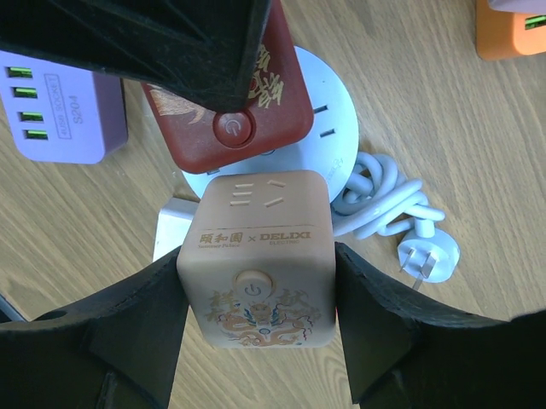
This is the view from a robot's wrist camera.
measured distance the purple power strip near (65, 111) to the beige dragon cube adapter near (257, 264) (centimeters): 14
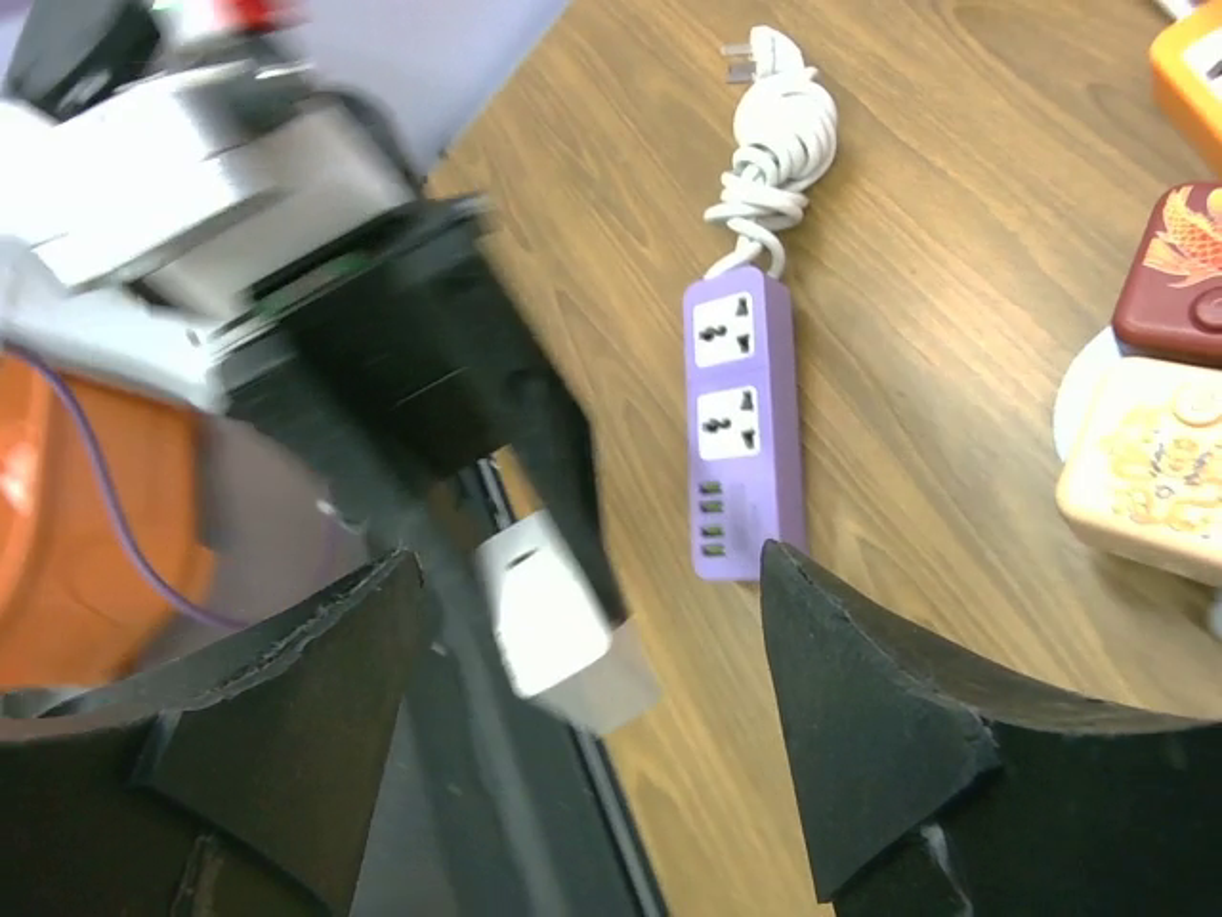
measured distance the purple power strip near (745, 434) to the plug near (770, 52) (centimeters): 23
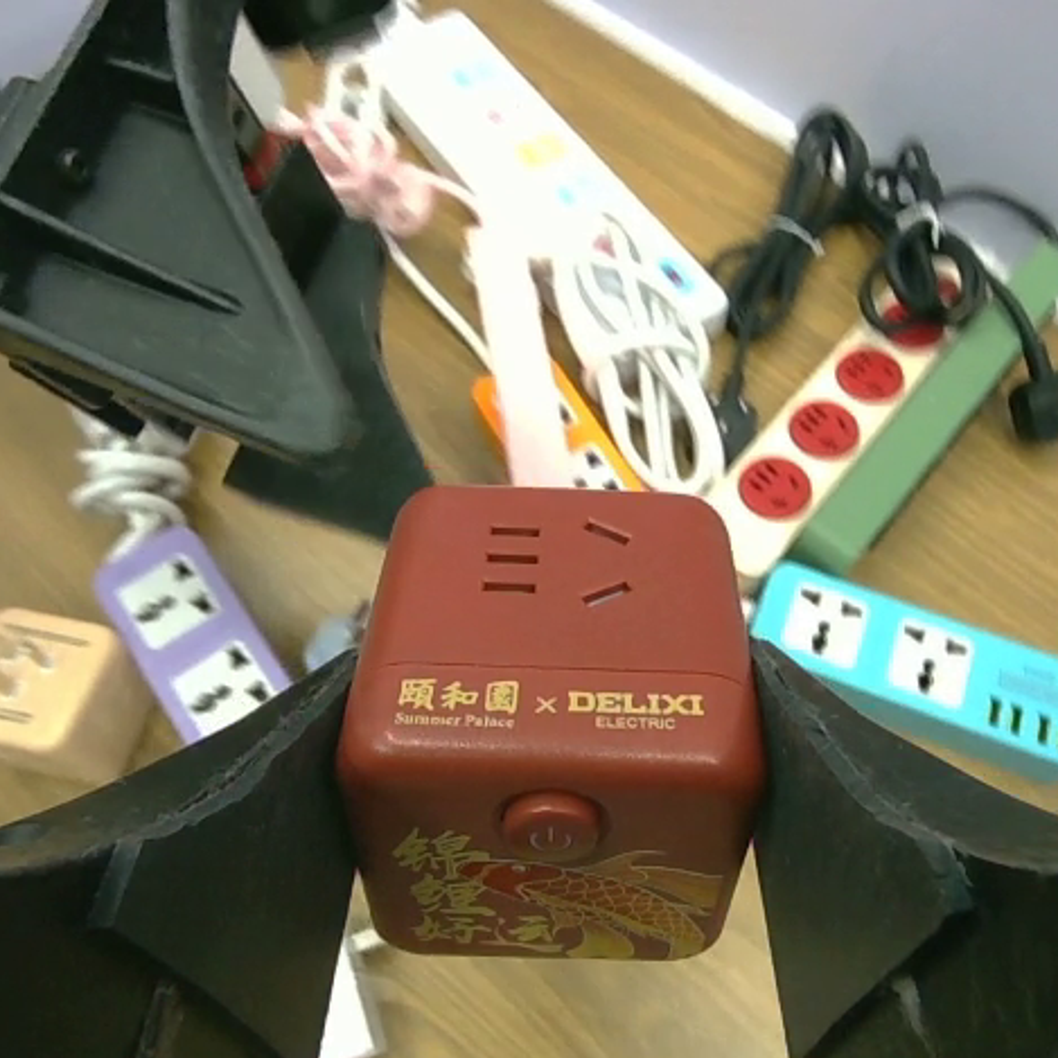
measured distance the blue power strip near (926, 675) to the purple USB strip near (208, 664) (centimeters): 31
